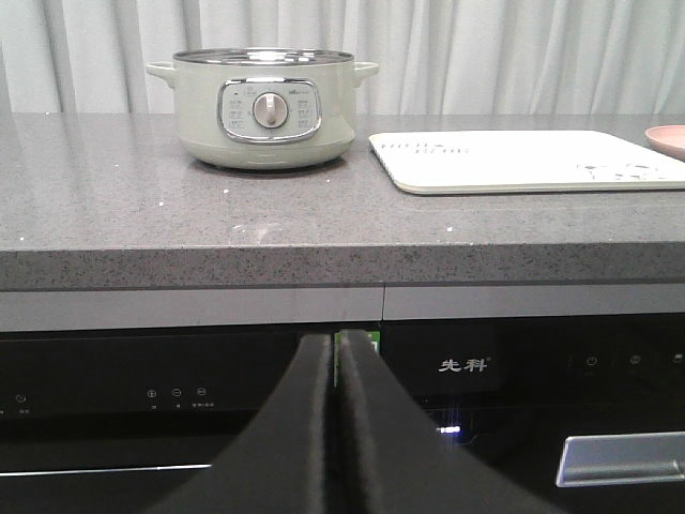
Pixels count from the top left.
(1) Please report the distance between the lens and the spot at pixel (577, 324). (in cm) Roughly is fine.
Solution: Close to 54 centimetres.
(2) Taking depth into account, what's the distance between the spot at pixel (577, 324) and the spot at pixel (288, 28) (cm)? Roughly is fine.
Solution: Around 74 centimetres, point to point.
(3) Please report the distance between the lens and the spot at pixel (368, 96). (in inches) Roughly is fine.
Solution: Depth: 42 inches.
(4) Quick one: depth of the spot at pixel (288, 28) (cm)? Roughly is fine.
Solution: The camera is 100 centimetres from the spot at pixel (288, 28).
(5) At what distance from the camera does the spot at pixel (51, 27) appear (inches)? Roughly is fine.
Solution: Somewhere near 40 inches.
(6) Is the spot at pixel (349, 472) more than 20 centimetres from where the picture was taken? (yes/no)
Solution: No
